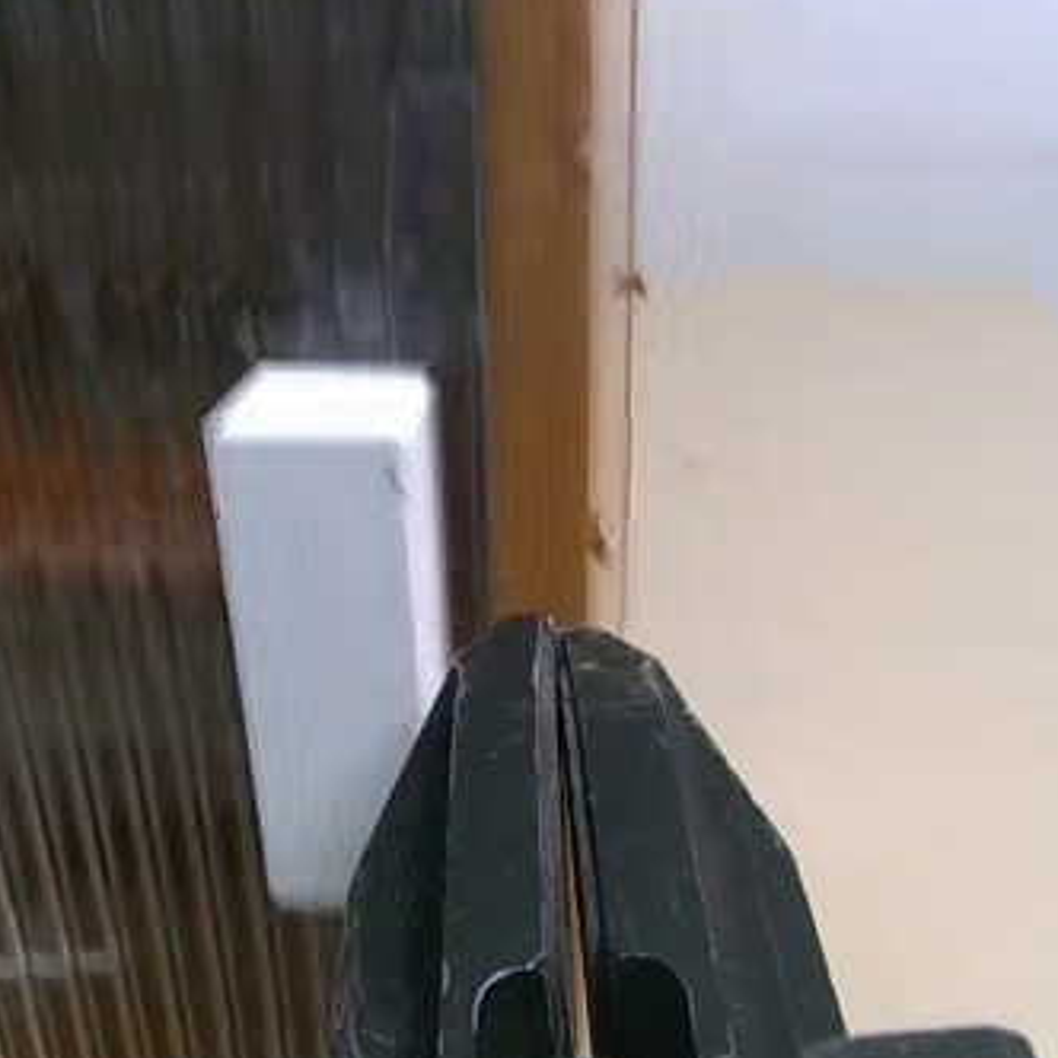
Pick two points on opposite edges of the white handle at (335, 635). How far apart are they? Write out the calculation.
Physical size ≈ 2.1 cm
Opposite edges: (232, 642), (452, 629)
Apparent size = √((452 − 232)² + (642 − 629)²) = 220 px
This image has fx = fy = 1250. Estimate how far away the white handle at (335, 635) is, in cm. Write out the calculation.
Depth = focal length × physical size ÷ apparent size = 1250 × 2.1 ÷ 220 = 11.9 cm
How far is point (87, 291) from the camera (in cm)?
12.7
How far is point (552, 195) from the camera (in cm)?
11.0
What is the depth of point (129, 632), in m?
0.144
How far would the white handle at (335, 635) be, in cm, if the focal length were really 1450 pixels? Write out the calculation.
Depth = focal length × physical size ÷ apparent size = 1450 × 2.1 ÷ 220 = 13.8 cm
